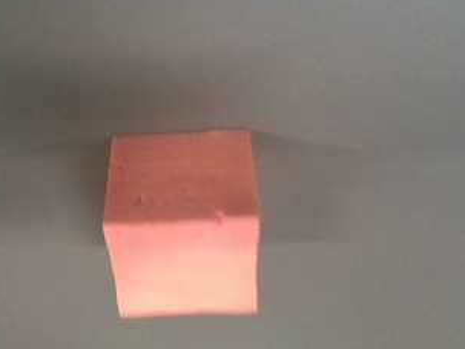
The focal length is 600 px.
the orange block at pixel [183, 205] aperture needed: 6.0 centimeters
the orange block at pixel [183, 205] camera distance: 23.6 centimeters
